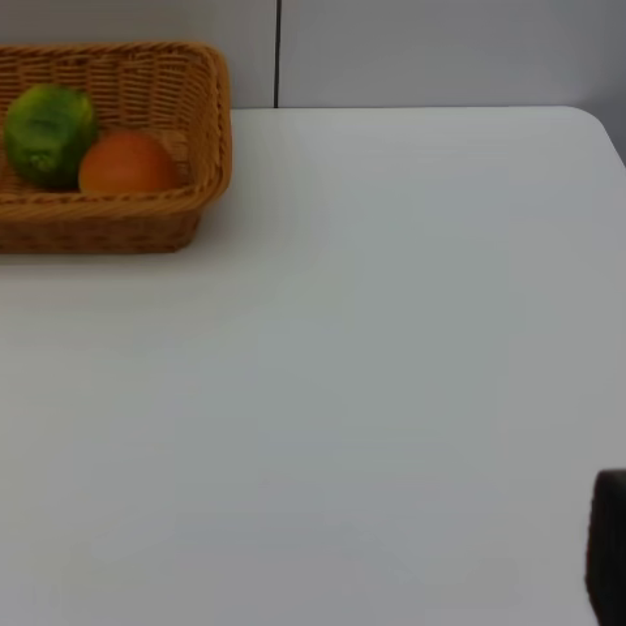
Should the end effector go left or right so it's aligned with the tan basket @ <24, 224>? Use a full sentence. To line up with the tan basket @ <24, 224>, the gripper must shift left.
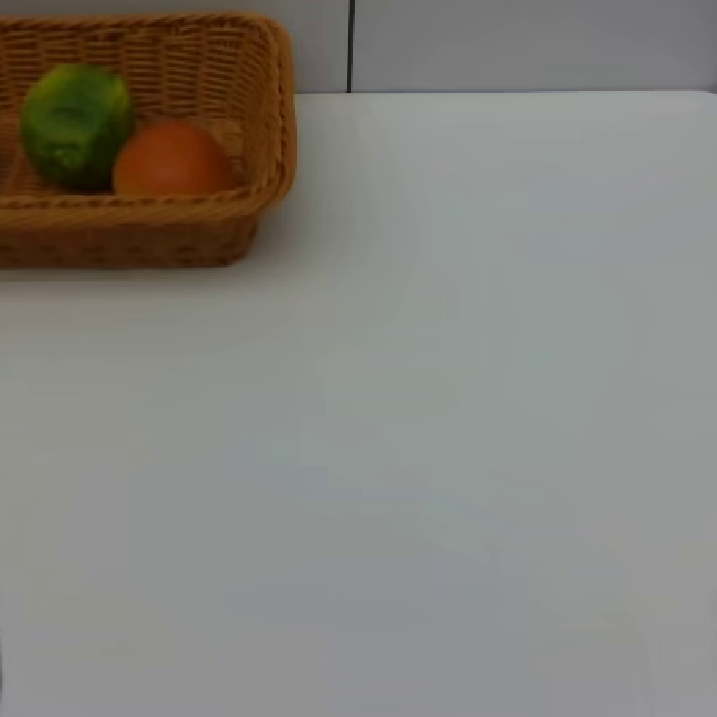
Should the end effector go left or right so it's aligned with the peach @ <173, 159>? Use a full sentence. To line up with the peach @ <173, 159>, the gripper must shift left.
